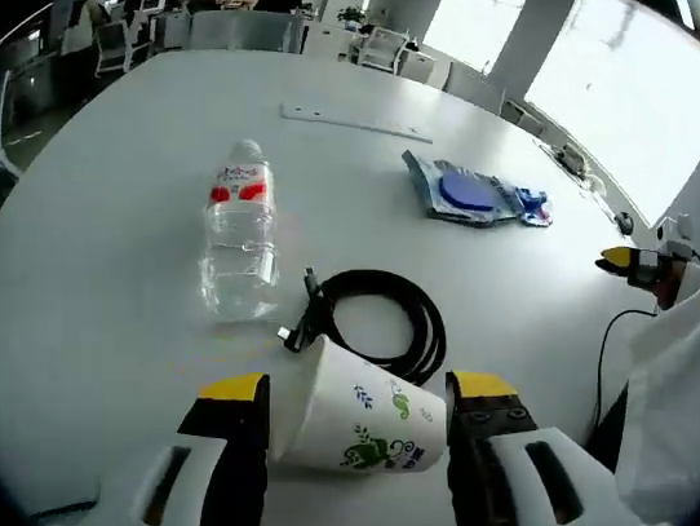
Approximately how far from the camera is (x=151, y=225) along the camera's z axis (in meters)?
0.197

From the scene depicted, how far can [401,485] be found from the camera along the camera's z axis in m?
0.135

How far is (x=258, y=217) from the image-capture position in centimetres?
17.5

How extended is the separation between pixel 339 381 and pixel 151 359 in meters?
0.130

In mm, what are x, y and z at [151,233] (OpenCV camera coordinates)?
(-174, -25, 193)

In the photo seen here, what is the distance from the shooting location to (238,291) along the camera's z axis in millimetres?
168

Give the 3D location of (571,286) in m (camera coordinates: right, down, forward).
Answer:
(0.368, 0.042, 0.343)

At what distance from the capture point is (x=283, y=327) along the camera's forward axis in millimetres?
185

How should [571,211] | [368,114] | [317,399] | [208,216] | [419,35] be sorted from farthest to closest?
[419,35] → [571,211] → [368,114] → [208,216] → [317,399]

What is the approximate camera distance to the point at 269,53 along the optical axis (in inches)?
26.33

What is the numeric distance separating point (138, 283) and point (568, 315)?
0.500 metres

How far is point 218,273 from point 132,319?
80 millimetres

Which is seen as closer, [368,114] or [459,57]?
[368,114]

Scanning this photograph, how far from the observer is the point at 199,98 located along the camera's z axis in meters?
0.362

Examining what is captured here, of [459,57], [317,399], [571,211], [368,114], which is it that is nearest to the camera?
[317,399]

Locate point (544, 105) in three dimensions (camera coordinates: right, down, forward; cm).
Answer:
(184.7, -149.4, 178.0)

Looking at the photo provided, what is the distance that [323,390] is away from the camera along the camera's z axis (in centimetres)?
10.5

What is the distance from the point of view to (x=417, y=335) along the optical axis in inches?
8.00

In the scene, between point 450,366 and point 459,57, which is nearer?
point 450,366

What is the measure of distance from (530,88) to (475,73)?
34.65 inches

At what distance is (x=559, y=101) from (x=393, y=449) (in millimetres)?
2889

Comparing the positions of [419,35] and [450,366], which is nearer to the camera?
[450,366]

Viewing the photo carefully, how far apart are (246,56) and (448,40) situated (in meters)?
3.729
